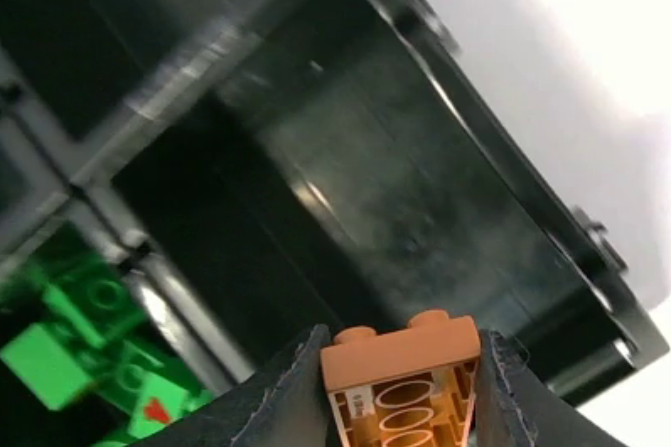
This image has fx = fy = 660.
For a two-finger grasp, how wide is the green lego at column 54, row 370? Answer in a sentence.
=> My estimate is 2.3 cm.
Estimate the actual length of the green lego at column 54, row 370. Tell me briefly.
=> 3.4 cm end to end.
At what distance from the camera does the green lego at column 54, row 370 appear? Tell me briefly.
=> 26.4 cm.
How far into the scene is the orange lego at column 418, row 382, counting from the camera? Answer in a sentence.
=> It's 13.5 cm away.
